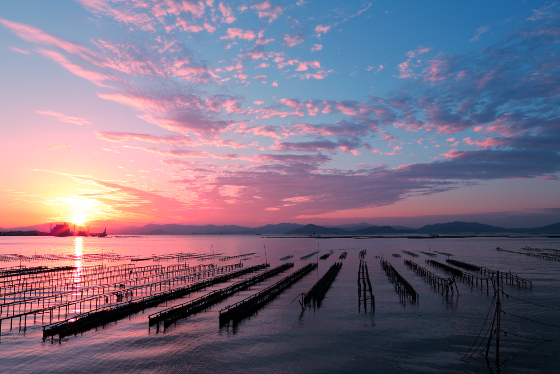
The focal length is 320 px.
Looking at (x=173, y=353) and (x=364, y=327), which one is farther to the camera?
(x=364, y=327)

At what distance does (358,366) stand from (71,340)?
977 inches

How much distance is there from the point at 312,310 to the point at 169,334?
16076 mm

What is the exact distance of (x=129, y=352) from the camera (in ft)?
83.9

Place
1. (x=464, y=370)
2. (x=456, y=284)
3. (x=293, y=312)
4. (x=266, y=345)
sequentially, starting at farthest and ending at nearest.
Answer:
(x=456, y=284), (x=293, y=312), (x=266, y=345), (x=464, y=370)

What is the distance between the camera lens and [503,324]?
31891 millimetres

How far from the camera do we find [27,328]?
3231 cm

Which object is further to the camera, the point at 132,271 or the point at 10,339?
the point at 132,271

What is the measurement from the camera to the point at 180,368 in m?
23.0

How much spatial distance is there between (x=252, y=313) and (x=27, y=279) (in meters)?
54.1

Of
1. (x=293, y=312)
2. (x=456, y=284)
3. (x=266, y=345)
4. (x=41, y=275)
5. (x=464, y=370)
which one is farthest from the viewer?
(x=41, y=275)

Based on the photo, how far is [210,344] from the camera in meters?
27.4

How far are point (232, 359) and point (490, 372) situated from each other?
17.9 metres

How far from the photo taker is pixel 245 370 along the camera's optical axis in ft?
74.3

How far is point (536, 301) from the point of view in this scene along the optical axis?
1585 inches

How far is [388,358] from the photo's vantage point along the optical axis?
24.2 m

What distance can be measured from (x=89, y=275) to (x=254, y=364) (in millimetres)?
62700

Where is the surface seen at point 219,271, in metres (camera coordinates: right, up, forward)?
(-14.58, -20.26, 77.56)

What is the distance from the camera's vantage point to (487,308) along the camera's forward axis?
3781 cm

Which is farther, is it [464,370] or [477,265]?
[477,265]

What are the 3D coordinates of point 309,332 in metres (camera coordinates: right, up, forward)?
(2.73, -13.51, 30.23)

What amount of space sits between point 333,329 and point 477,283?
37.1m

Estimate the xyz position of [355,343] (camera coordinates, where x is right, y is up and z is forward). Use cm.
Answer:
(633, -1308, 2712)
